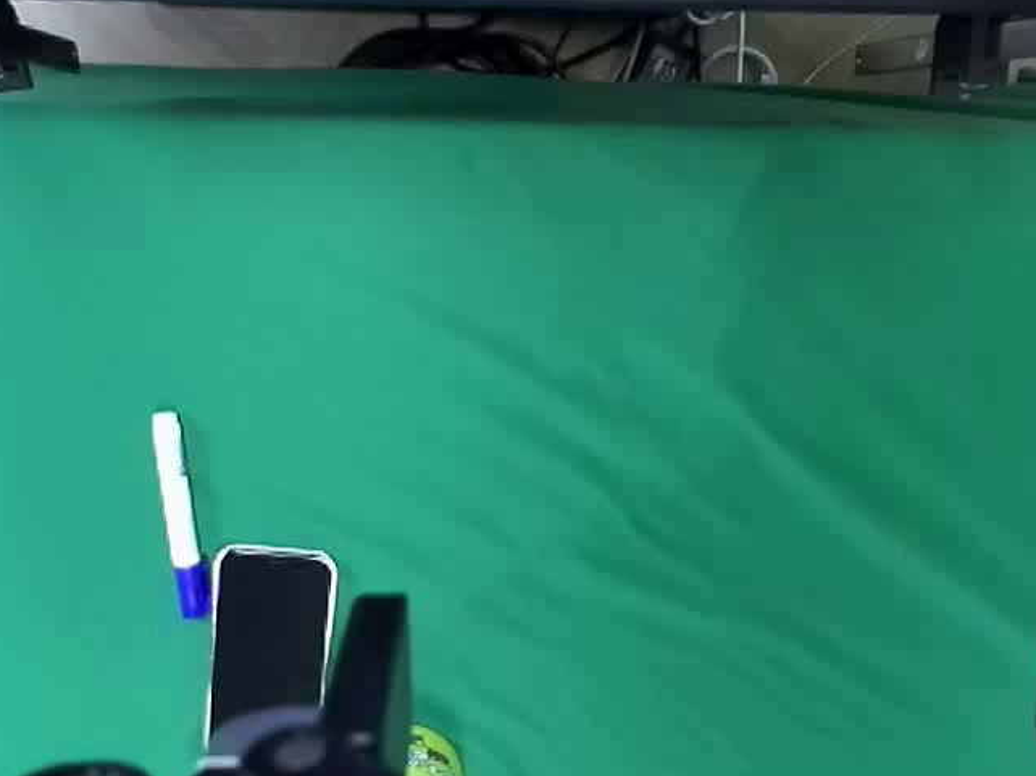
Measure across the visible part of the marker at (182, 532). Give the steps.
Real span ≈ 13.3 cm
Opposite edges: (160, 411), (199, 617)
Span in pixels = √((199 − 160)² + (617 − 411)²) = 210 px
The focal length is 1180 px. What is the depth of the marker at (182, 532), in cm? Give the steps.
Depth = focal length × real span ÷ span in pixels = 1180 × 13.3 ÷ 210 = 74.7 cm
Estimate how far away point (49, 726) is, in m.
0.759
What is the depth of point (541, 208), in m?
0.688
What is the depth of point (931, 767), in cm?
85.1
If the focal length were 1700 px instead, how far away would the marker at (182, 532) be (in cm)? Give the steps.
Depth = focal length × real span ÷ span in pixels = 1700 × 13.3 ÷ 210 = 107.7 cm
